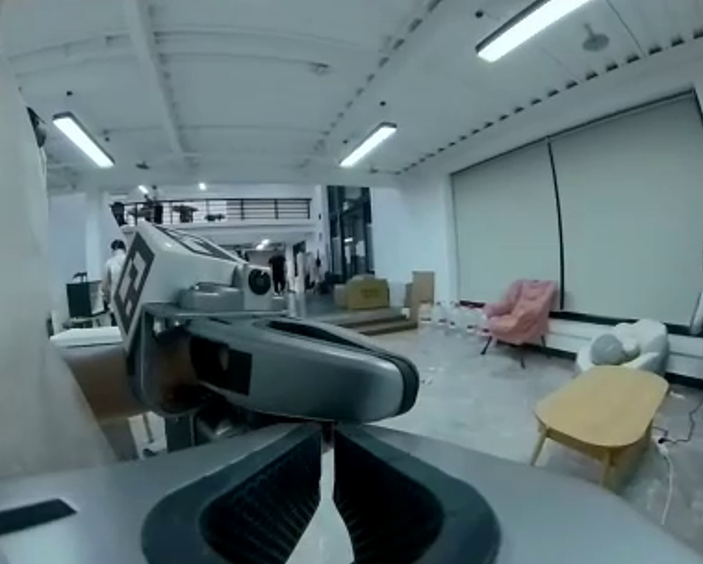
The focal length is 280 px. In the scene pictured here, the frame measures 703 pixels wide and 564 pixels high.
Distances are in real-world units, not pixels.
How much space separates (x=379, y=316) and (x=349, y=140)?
3.025 meters

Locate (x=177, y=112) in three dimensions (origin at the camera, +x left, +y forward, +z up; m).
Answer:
(1.742, 2.299, 1.768)

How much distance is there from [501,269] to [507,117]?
79.54 inches

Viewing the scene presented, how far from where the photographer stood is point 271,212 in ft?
16.201

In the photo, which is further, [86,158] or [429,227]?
[429,227]

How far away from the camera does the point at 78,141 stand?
1.840 metres

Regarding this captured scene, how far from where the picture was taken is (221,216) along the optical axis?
185.95 inches

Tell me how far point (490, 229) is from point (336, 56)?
302.4 cm

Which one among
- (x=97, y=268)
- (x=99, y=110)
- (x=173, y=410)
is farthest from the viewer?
(x=97, y=268)

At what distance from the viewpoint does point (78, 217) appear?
320.6 centimetres

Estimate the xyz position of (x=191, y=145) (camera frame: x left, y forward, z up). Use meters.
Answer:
(2.013, 3.062, 1.781)

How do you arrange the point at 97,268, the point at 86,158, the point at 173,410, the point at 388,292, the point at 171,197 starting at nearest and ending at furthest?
the point at 173,410 → the point at 86,158 → the point at 97,268 → the point at 171,197 → the point at 388,292

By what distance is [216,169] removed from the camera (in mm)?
3654

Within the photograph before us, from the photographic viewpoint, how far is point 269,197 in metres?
4.888

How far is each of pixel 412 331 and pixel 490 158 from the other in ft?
9.593

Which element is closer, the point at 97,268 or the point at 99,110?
the point at 99,110

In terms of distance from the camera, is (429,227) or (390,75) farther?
(429,227)

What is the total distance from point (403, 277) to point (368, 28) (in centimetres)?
432.5

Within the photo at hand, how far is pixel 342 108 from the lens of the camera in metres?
2.830

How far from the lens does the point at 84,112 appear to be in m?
1.780

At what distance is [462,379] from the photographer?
2.622 metres

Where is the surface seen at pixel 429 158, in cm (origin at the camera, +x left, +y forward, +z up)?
(-135.2, 455.1, 209.7)

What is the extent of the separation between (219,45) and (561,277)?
4099 millimetres
